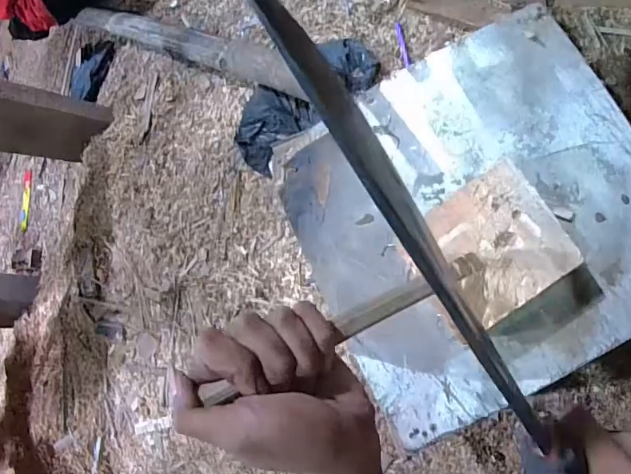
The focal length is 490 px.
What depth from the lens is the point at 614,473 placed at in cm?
19.0

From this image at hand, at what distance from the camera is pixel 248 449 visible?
0.723 ft

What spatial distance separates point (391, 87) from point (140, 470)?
2.810ft

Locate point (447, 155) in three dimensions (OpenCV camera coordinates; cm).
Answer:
(11.3, -7.3, 41.7)

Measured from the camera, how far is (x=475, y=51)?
0.422 meters

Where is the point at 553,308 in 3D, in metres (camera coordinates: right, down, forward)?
(0.189, 0.056, 0.357)

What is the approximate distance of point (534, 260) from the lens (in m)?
0.336

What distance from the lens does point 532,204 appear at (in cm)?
34.4

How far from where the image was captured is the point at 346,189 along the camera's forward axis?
450mm

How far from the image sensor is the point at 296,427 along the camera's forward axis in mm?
229

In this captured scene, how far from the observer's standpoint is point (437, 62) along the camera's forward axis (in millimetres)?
438

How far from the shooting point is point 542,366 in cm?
35.4

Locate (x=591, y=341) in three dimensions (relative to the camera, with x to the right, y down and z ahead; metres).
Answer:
(0.218, 0.082, 0.341)
